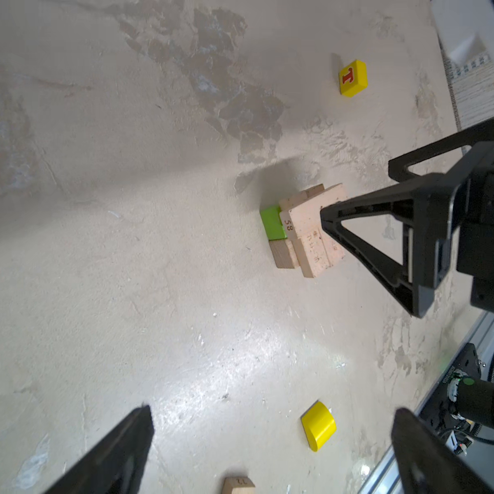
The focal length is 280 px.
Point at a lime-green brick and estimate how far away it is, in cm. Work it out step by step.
Pixel: (270, 215)
Opposite edges: (269, 207), (277, 239)
Size in the image = √((277 - 269)² + (239 - 207)²) = 33 px
Real size ≈ 3.1 cm
Distance from the camera = focal length · real size / size in the image = 280 · 3.1 / 33 = 26.3 cm
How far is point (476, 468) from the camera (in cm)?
50.9
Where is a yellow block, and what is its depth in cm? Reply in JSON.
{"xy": [352, 78], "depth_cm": 35.1}
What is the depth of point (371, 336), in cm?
37.1
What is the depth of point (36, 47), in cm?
19.0
